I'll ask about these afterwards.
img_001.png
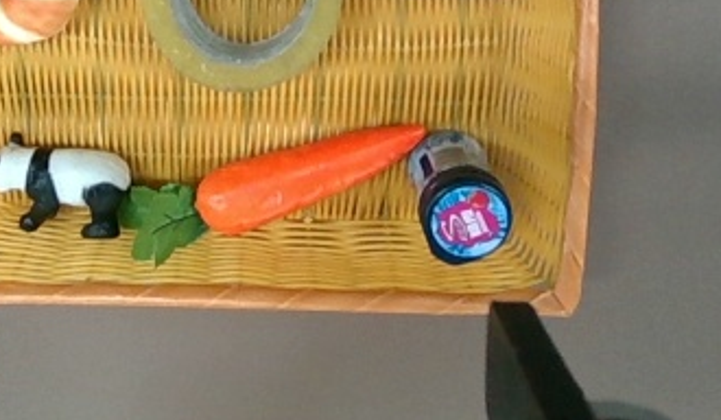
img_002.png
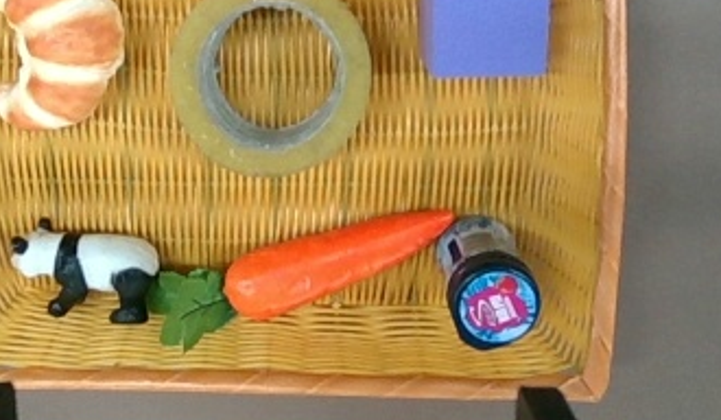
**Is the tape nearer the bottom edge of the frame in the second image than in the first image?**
yes

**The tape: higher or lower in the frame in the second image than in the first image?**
lower

